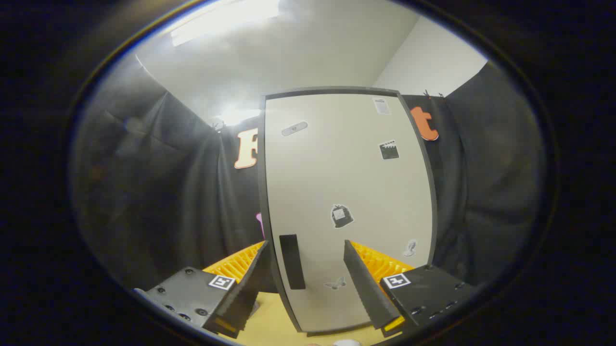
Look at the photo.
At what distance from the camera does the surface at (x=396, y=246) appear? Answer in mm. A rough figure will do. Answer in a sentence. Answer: The distance from the camera to the surface at (x=396, y=246) is 241 mm.
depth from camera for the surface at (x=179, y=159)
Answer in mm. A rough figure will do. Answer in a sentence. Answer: From the viewpoint of this photo, the surface at (x=179, y=159) is 598 mm away.
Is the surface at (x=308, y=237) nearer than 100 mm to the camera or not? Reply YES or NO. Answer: NO
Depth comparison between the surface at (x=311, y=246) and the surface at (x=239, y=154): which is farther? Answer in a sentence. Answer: Comparing the surface at (x=239, y=154) and the surface at (x=311, y=246), the more distant object is the surface at (x=239, y=154).
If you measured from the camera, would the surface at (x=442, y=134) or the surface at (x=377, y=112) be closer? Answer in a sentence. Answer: Between the surface at (x=442, y=134) and the surface at (x=377, y=112), the one more in the foreground is the surface at (x=377, y=112).
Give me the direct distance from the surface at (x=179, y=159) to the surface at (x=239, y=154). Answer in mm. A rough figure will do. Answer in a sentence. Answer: The 3D distance between the surface at (x=179, y=159) and the surface at (x=239, y=154) comes to 365 mm.
